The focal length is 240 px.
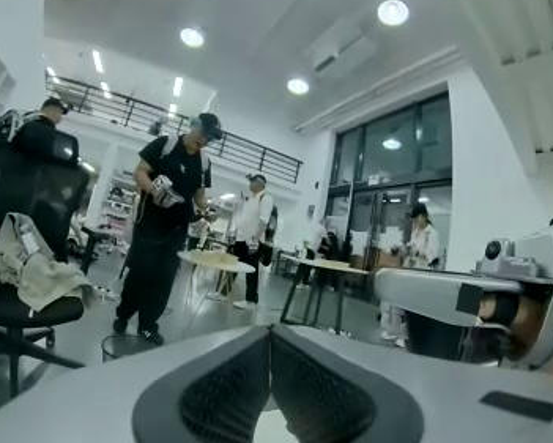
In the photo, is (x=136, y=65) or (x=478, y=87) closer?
(x=478, y=87)

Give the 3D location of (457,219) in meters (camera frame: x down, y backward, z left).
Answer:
(0.014, -3.179, -2.801)

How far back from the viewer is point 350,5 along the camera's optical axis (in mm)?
3582

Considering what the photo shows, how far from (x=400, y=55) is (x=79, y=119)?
24.240ft

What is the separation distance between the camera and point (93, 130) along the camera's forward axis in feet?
14.447

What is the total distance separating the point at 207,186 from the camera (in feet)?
5.602

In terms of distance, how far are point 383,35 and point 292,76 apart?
2.609m

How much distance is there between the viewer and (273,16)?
4.218m

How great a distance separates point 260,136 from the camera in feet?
21.843

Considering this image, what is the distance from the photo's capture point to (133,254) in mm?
1428

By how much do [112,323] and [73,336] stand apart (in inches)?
14.79

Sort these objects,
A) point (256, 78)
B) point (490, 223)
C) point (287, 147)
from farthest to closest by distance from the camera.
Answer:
point (287, 147) → point (256, 78) → point (490, 223)

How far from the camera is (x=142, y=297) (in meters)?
1.449

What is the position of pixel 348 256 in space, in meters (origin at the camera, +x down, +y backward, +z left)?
(0.842, -5.558, -1.732)

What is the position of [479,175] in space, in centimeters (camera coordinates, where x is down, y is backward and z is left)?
(-64.1, -292.1, -307.8)

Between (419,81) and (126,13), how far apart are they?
22.795 feet

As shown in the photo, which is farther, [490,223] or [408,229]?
[408,229]

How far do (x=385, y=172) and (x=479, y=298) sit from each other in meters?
5.611

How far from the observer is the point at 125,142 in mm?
4792

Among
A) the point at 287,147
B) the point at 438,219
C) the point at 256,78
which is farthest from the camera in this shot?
the point at 287,147

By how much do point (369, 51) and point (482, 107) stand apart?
8.824 feet

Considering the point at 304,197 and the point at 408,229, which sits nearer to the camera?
the point at 408,229

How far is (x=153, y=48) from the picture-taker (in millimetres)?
4887
